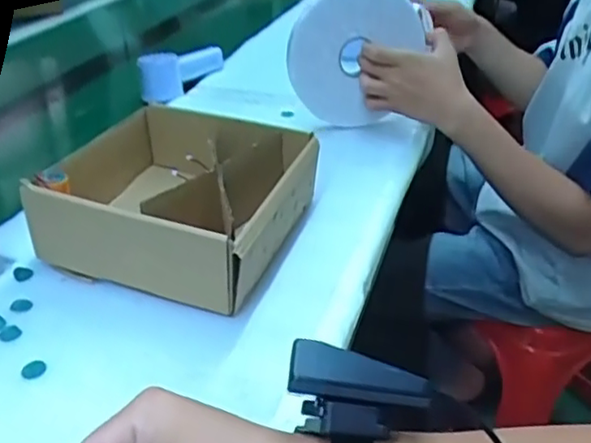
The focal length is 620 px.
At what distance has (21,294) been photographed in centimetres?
49.7

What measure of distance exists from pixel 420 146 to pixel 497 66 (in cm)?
29.3

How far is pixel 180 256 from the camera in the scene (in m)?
0.46

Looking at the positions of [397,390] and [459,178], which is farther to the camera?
[459,178]

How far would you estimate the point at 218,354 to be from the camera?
44.9cm

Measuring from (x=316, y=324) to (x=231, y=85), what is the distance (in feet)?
1.56

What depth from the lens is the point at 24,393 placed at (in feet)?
1.40

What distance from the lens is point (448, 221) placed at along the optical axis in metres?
1.07

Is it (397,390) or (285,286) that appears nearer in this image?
(397,390)

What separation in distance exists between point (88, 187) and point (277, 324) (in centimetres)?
23.4

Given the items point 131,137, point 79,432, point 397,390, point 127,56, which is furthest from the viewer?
point 127,56

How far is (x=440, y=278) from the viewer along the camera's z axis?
879mm

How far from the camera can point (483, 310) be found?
89.5cm

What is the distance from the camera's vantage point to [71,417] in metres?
0.41

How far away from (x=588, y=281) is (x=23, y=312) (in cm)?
71.6

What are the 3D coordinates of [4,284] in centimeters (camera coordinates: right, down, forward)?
(-23.9, 5.2, 50.6)

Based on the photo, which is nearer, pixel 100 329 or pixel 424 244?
pixel 100 329

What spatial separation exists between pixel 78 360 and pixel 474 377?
914 millimetres

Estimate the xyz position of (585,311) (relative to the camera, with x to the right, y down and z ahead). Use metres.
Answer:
(0.405, 0.126, 0.861)

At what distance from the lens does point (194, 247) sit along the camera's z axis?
0.45 metres

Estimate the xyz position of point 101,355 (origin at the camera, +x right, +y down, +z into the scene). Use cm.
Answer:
(-14.0, 9.7, 44.3)

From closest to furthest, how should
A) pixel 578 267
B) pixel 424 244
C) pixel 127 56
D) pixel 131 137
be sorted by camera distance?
pixel 131 137
pixel 578 267
pixel 424 244
pixel 127 56

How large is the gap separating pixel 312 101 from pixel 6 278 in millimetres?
384
